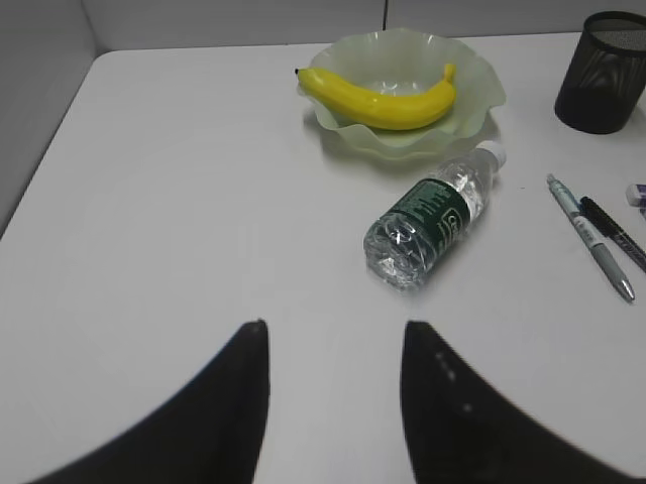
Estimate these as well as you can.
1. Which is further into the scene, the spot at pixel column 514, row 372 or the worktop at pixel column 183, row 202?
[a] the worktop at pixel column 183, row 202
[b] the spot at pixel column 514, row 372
[a] the worktop at pixel column 183, row 202
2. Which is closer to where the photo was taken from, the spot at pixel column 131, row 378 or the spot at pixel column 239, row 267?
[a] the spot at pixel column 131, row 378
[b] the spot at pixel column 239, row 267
[a] the spot at pixel column 131, row 378
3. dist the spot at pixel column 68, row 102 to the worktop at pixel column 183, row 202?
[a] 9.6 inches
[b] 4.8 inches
[a] 9.6 inches
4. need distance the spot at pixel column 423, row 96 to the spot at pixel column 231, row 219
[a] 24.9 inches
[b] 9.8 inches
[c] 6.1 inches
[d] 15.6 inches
[b] 9.8 inches
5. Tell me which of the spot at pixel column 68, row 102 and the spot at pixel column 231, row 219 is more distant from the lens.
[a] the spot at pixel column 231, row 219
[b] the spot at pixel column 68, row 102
[b] the spot at pixel column 68, row 102
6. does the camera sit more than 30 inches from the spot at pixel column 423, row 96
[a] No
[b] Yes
[a] No
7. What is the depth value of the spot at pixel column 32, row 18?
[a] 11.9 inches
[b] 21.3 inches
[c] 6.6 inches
[b] 21.3 inches
